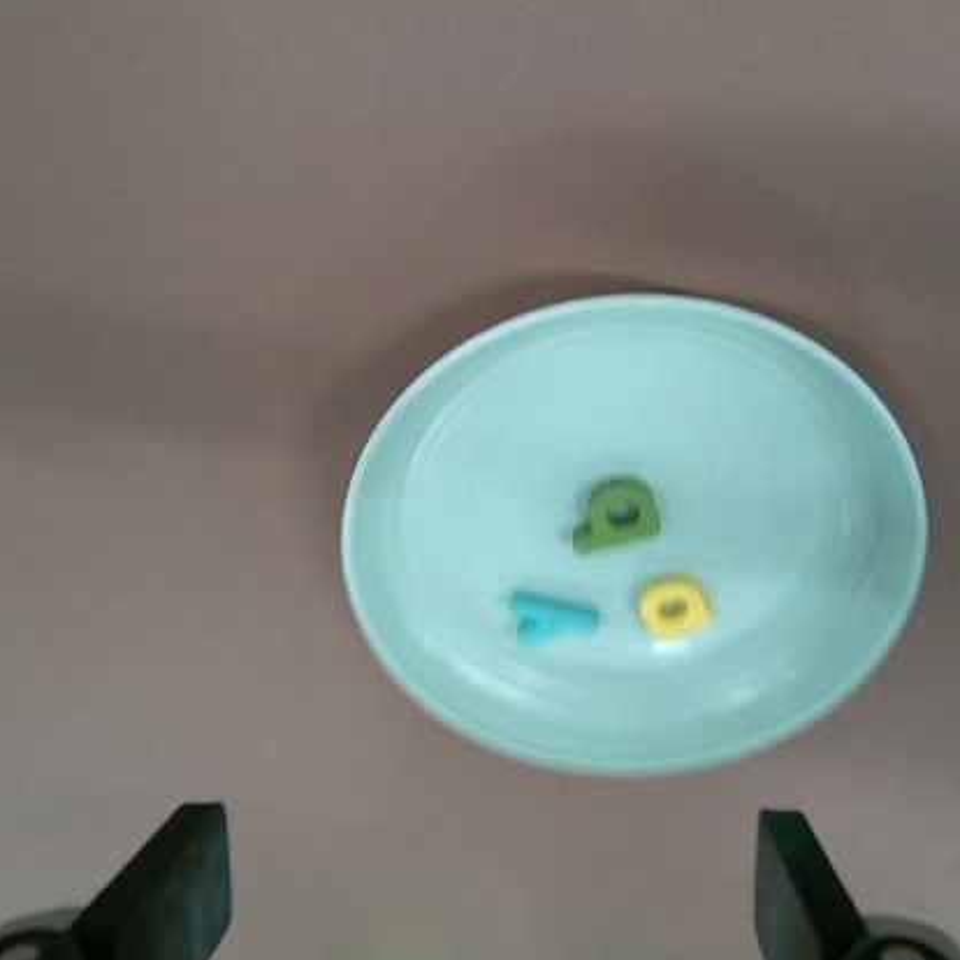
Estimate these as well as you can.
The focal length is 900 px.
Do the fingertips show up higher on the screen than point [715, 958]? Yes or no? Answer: Yes.
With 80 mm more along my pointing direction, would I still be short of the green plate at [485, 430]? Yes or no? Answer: Yes
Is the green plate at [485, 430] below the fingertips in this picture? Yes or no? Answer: No.
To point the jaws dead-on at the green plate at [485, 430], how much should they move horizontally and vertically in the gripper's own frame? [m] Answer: To line the gripper up with the green plate at [485, 430] in its own frame, it should move 0.012 m left and 0.067 m up.
